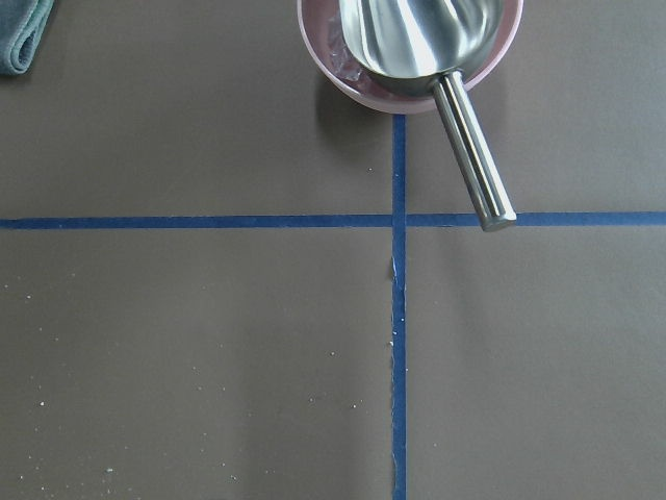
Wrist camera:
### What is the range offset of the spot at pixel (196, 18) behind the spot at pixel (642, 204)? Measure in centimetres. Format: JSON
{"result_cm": 5.9}

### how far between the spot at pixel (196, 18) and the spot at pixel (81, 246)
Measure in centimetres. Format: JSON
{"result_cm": 21.9}

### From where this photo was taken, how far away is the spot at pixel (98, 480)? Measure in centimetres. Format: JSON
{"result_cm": 38.7}

